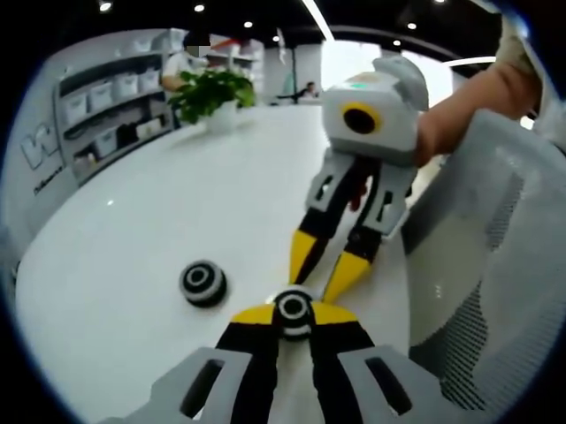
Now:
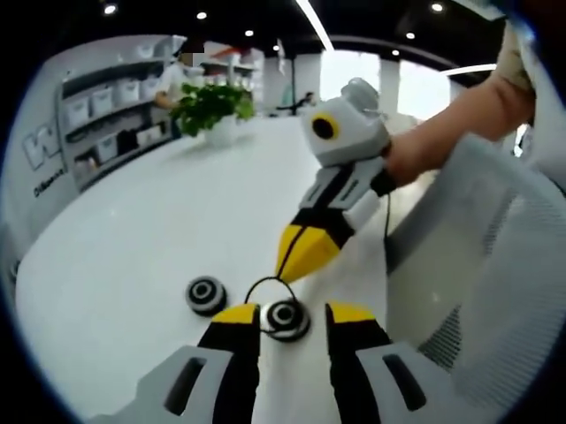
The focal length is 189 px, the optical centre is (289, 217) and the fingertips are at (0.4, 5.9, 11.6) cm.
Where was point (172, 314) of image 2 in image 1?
[166, 305]
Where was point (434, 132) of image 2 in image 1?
[446, 116]
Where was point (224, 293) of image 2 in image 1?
[223, 279]
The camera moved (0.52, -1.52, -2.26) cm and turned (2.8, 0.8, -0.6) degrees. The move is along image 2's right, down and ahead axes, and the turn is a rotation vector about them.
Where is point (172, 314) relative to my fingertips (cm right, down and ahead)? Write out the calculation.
Match in image 1: (166, 305)
Lens distortion: too large to triangulate
Estimated depth ≈ 15.4 cm
Right of the camera ≈ -12.5 cm
Down from the camera ≈ 10.5 cm
Offset = (right, down, depth) − fingertips = (-12.5, 10.5, 15.4) − (0.4, 5.9, 11.6) = (-12.9, 4.6, 3.8) cm
If I closed now, would that point be between the fingertips? no
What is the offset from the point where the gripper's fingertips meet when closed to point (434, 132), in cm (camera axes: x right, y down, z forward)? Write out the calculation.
Match in image 1: (446, 116)
Lens distortion: too large to triangulate
Estimated depth ≈ 16.1 cm
Right of the camera ≈ 17.7 cm
Down from the camera ≈ -10.4 cm
Offset = (right, down, depth) − fingertips = (17.7, -10.4, 16.1) − (0.4, 5.9, 11.6) = (17.3, -16.3, 4.5) cm
If I closed now, would that point be between the fingertips? no
